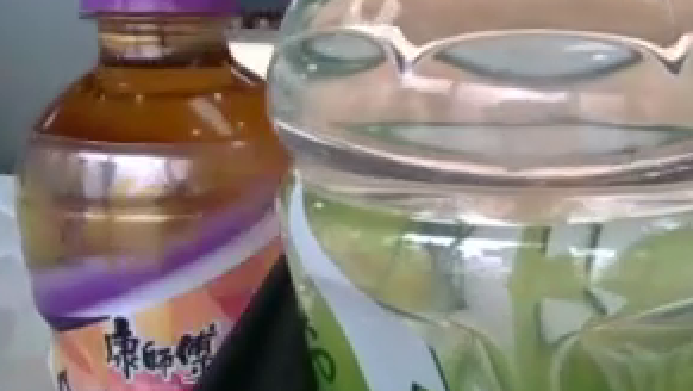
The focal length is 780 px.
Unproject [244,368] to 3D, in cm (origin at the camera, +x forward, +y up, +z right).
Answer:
(9.9, -2.1, -1.2)

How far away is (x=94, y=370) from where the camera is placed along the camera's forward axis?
171mm

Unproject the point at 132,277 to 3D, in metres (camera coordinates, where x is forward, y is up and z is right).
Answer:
(0.162, -0.016, -0.041)

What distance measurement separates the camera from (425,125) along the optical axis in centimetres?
8.4

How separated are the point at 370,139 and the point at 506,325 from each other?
0.081 ft

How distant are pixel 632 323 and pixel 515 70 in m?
0.029

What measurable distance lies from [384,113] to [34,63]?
1.456 ft

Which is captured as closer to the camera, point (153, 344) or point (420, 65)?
point (420, 65)

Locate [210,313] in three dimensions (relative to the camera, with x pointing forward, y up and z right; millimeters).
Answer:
(163, -24, -27)

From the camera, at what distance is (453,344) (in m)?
0.083

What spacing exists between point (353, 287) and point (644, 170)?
0.034 m

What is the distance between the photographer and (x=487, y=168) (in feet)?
0.265

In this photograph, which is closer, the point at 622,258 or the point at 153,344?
the point at 622,258

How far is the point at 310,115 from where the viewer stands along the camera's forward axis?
9.2cm

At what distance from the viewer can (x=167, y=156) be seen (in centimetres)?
16.6

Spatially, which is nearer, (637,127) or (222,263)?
(637,127)

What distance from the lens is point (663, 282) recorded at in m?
0.078

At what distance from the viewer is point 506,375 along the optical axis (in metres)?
0.082

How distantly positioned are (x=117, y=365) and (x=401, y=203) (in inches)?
4.12

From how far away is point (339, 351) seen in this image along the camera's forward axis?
3.65 inches

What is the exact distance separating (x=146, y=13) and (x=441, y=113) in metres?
0.106
